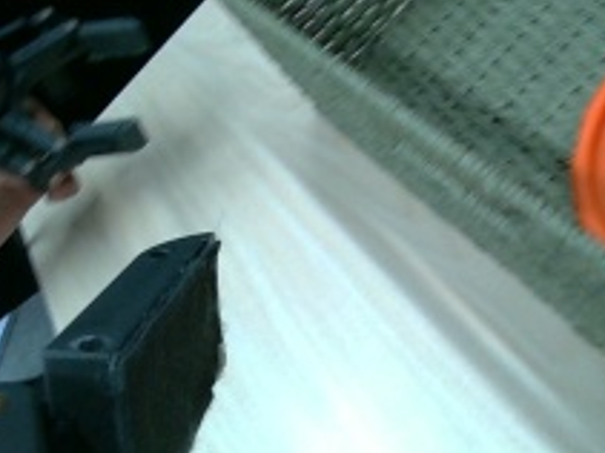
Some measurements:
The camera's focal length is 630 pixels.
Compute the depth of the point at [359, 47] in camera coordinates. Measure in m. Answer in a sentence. The depth is 0.402 m.
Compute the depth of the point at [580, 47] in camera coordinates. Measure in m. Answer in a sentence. The depth is 0.312 m.
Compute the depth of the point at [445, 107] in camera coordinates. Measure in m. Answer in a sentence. The depth is 0.347 m.
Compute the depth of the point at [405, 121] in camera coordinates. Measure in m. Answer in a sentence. The depth is 0.202 m.
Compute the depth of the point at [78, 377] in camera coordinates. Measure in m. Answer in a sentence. The depth is 0.068 m.
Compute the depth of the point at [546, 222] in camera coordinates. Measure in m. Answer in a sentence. The depth is 0.156 m.
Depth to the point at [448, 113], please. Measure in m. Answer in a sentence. I'd say 0.344 m.
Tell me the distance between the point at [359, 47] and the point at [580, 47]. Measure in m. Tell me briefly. Best guess: 0.142 m.
